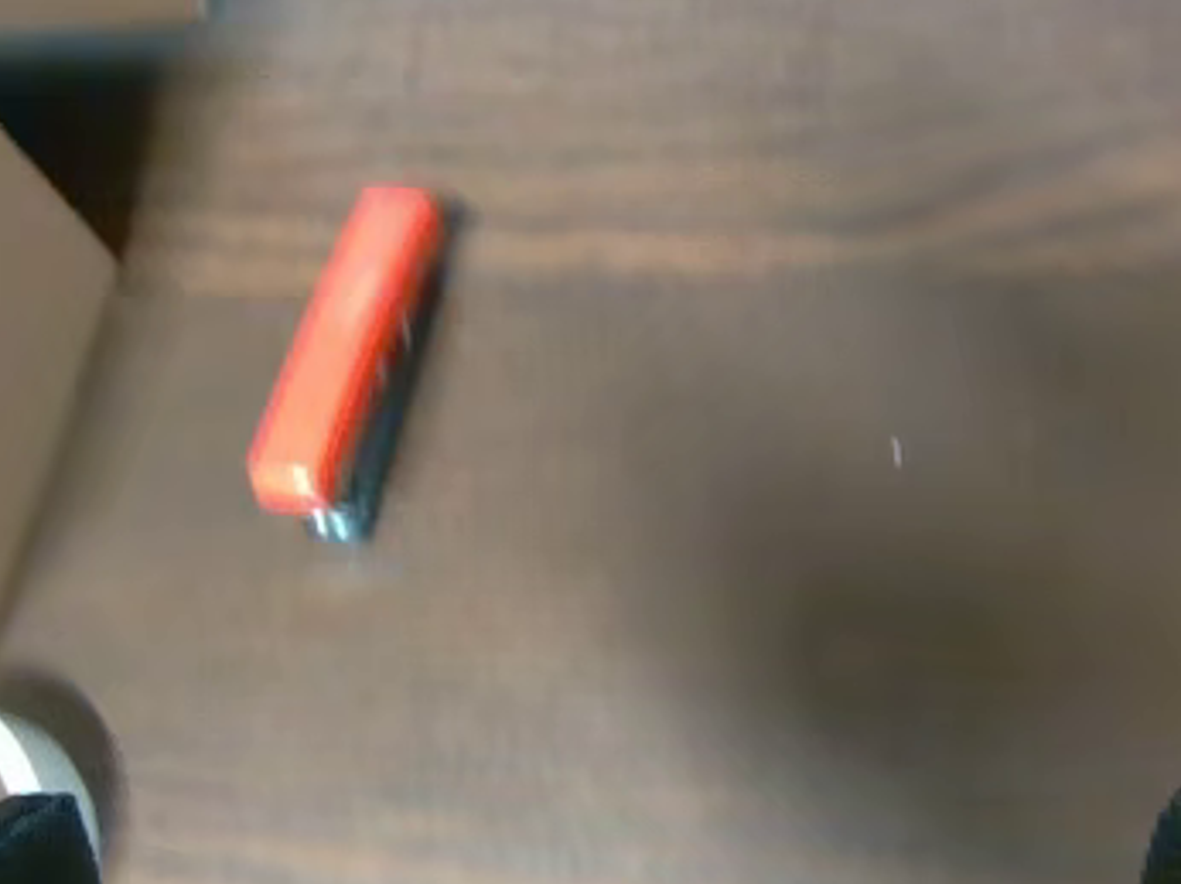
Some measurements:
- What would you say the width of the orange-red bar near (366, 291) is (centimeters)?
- 2.4 centimeters
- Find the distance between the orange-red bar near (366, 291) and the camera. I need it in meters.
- 0.299 meters
